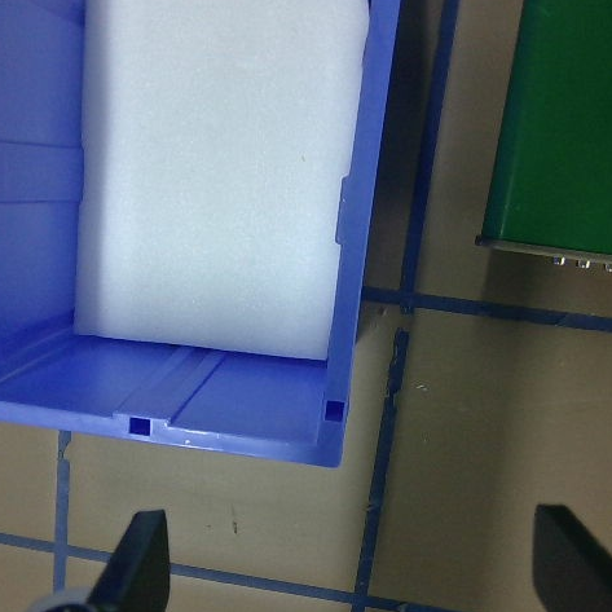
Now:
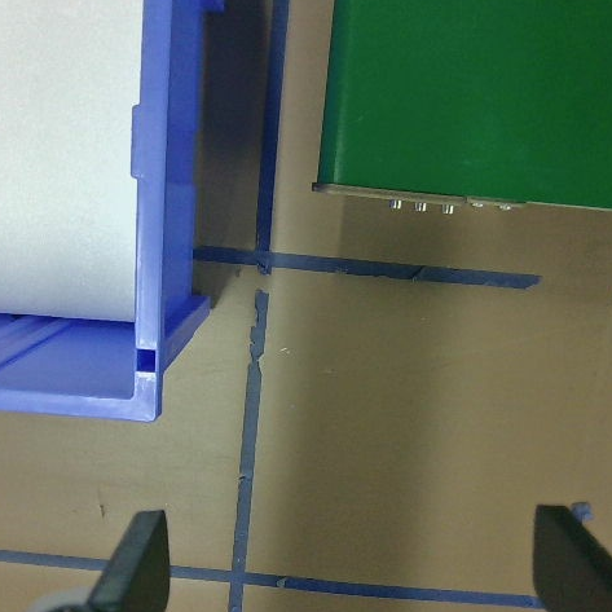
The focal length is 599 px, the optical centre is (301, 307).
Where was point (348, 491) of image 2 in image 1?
[474, 525]
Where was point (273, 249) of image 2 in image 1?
[417, 290]
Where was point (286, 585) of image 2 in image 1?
[406, 610]
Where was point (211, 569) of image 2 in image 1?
[334, 590]
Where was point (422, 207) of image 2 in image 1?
[585, 265]
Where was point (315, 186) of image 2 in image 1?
[479, 240]
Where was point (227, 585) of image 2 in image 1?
[348, 606]
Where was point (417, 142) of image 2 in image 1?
[589, 204]
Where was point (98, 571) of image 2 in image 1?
[227, 583]
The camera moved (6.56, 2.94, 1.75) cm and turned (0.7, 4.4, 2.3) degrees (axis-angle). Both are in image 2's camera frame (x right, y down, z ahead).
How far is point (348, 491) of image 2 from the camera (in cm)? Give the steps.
Same point in image 1: (474, 525)
Lens distortion: small
Corrected for the turn = (474, 525) rotated by (-0.7, -4.4, -2.3) degrees = (434, 523)
Parallax in x = 434 - 348 = 86 px
Pixels from centre = 434 - 301 = 133 px
Depth = (focal length * move right - pixels from centre * move ahead) / parallax = (599 * 6.56 - 133 * 1.75) / 86 = (3929.44 - 232.75) / 86 = 3696.69 / 86 = 43.0 cm
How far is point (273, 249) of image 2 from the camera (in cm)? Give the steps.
Same point in image 1: (417, 290)
Lens distortion: small
Corrected for the turn = (417, 290) rotated by (-0.7, -4.4, -2.3) degrees = (369, 294)
Parallax in x = 369 - 273 = 96 px
Pixels from centre = 369 - 301 = 68 px
Depth = (focal length * move right - pixels from centre * move ahead) / parallax = (599 * 6.56 - 68 * 1.75) / 96 = (3929.44 - 119) / 96 = 3810.44 / 96 = 39.7 cm
